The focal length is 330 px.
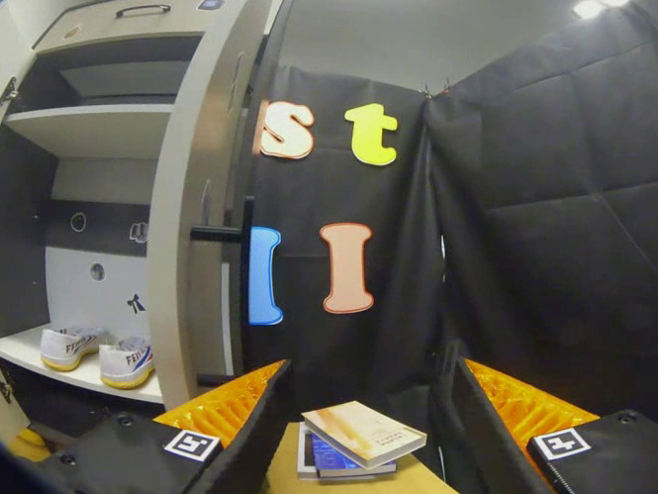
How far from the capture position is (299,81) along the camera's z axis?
3.339 ft

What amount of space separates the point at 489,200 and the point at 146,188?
2.707 feet

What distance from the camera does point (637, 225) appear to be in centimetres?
35.2

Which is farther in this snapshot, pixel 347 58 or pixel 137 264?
pixel 347 58

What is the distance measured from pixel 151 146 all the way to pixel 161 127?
4.28 inches

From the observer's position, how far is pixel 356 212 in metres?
1.009

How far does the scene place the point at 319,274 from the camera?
3.155ft

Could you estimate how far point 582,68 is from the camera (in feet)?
1.403

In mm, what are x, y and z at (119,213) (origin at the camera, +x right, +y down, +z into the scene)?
(-464, -74, 580)

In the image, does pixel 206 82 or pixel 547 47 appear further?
pixel 547 47

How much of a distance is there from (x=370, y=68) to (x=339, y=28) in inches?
10.28

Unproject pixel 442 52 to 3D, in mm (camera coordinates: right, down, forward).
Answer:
(466, -972, 1085)

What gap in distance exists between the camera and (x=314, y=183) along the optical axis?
0.986 meters

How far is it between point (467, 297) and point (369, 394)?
1.698ft

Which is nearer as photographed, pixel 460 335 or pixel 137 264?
pixel 137 264

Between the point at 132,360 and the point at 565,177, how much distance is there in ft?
2.847

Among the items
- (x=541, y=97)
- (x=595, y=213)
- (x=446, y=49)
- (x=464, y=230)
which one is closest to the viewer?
(x=595, y=213)

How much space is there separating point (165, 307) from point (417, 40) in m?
1.472

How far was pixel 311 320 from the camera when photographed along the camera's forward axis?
94.4 cm

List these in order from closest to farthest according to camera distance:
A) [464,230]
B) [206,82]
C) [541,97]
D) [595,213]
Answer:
[206,82] < [595,213] < [541,97] < [464,230]

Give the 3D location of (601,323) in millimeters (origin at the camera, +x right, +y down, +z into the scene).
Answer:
(499, 175, 416)

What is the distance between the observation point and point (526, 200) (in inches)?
24.28

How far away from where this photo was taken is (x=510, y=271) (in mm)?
664
